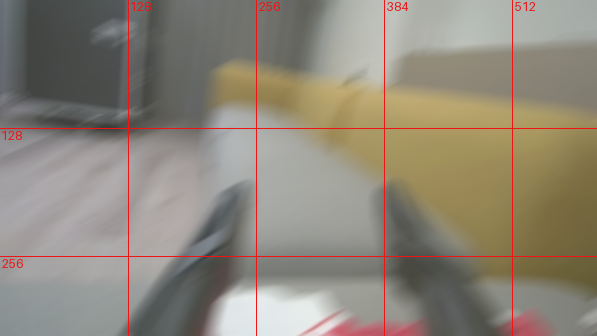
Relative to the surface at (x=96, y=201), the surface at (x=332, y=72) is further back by 1.5 metres.
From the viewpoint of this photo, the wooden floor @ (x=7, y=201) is 1.2 metres away.
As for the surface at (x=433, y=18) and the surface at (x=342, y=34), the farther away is the surface at (x=342, y=34).
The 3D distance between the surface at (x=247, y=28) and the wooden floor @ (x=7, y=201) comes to 2.8 metres.
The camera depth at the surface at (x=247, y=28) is 3.4 metres.
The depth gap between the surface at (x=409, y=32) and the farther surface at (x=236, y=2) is 1.5 metres.
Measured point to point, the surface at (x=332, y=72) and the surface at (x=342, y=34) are 0.3 metres apart.
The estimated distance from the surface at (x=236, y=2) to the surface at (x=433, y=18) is 2.2 metres.
